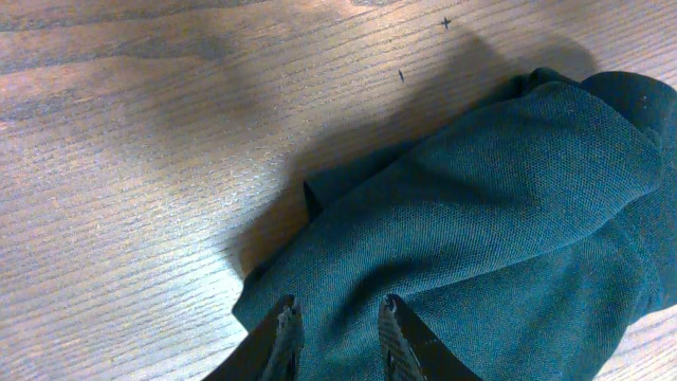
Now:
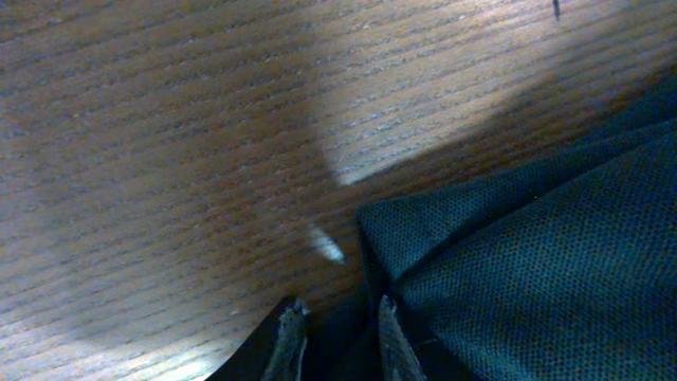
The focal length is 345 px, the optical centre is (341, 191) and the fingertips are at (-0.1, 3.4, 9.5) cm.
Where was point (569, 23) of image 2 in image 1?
[409, 83]
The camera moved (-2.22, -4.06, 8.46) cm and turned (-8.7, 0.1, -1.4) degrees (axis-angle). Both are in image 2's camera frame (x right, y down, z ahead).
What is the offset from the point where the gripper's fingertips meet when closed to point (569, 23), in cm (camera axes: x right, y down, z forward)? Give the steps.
Same point in image 1: (409, 83)
Lens distortion: small
Without the rotation = (409, 83) rotated by (8.7, -0.1, 1.4) degrees = (416, 24)
Disparity in x = 416 - 569 = -153 px
Pixels from centre = 416 - 341 = 75 px
Depth = (focal length * move right - pixels from centre * move ahead) / disparity = (345 * (-2.22) - 75 * 8.46) / (-153) = (-765.9 - 634.5) / (-153) = -1400.4 / (-153) = 9.2 cm
Right of the camera ≈ 6.2 cm
Down from the camera ≈ -4.5 cm
From the fingertips = (right, down, depth) - fingertips = (6.2, -4.5, 9.2) - (-0.1, 3.4, 9.5) = (6.3, -7.9, -0.3) cm
Between the fingers? no
